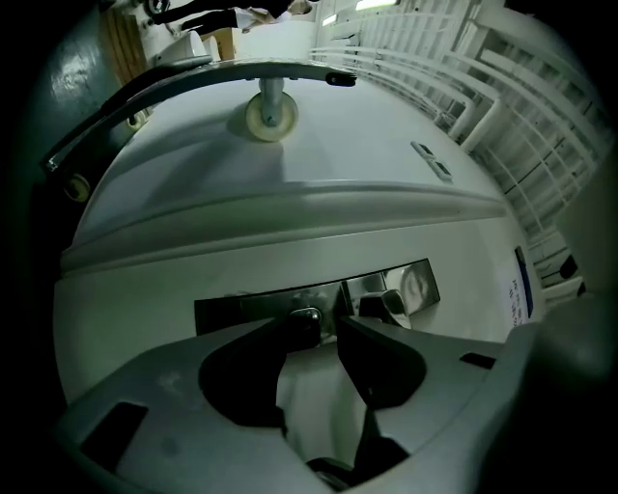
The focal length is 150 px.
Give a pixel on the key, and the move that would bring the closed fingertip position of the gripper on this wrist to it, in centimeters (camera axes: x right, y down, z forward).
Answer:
(304, 315), offset (-1.5, 1.8, 3.1)

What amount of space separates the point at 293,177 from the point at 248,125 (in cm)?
17.8

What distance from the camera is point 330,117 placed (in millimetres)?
428

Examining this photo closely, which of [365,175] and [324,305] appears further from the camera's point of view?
[365,175]

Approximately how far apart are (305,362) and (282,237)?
0.510ft

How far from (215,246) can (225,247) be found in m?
0.017

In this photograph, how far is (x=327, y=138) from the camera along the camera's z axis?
0.355 metres

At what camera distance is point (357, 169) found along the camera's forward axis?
31.0 centimetres

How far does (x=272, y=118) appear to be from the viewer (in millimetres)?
255

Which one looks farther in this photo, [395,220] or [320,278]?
[395,220]

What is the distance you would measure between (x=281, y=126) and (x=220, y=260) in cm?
32.5

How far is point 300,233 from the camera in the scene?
202mm

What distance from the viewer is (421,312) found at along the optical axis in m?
0.167

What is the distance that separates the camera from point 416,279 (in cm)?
17.3

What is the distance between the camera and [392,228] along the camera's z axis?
21.5 centimetres

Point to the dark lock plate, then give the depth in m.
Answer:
[241,310], 0.137 m

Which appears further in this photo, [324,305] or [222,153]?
[222,153]

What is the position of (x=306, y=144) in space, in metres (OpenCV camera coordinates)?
(-0.013, -0.264, 0.332)

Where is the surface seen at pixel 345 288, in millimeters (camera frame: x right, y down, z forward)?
(37, 47, 157)
